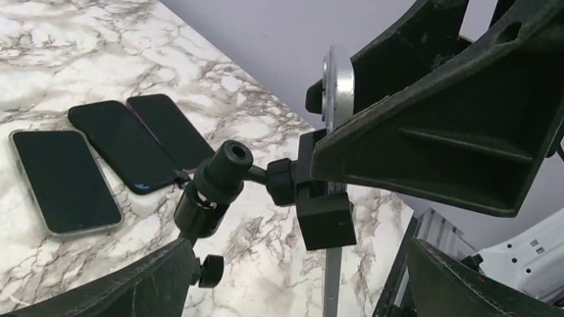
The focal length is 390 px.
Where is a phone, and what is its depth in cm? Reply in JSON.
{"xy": [71, 191], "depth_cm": 40.8}
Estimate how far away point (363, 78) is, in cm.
21.2
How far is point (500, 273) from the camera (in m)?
0.449
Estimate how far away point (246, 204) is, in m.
0.548
